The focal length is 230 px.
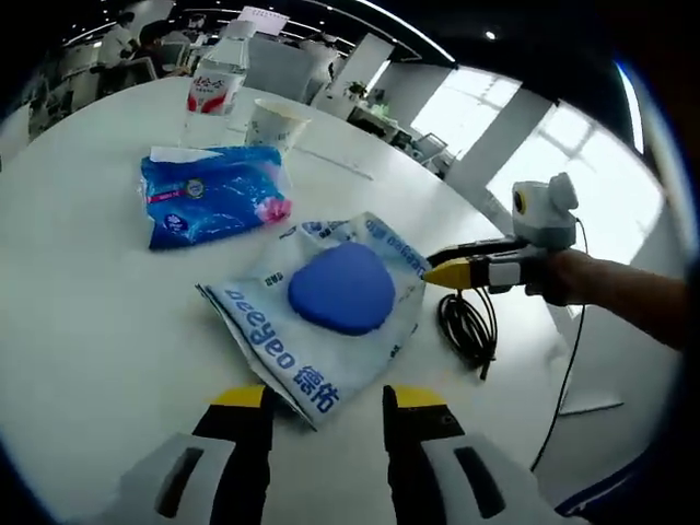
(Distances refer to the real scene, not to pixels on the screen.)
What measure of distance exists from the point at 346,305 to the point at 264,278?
65 mm

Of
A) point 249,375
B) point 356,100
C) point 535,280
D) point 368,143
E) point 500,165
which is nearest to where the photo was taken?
point 249,375

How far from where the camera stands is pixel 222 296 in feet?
0.436

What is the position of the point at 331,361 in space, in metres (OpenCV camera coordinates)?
(-0.007, 0.057, 0.150)

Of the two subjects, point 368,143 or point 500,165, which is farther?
point 500,165

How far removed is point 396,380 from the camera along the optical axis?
169 millimetres

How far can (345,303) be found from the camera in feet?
0.570

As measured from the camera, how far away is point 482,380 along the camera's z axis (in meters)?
0.216

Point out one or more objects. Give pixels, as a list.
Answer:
- tabletop (77, 283)
- red-and-white label (219, 77)
- coiled black cable (466, 326)

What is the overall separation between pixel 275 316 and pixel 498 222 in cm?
232.9

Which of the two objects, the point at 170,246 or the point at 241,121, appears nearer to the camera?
the point at 170,246

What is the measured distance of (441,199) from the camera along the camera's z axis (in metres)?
0.510

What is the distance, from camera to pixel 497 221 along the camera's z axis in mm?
1815

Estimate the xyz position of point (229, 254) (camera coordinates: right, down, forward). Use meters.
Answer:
(-0.090, -0.018, 0.170)

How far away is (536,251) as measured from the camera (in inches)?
6.12

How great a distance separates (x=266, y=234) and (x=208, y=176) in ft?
0.253

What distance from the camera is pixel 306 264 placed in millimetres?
187

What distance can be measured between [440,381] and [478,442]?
148mm
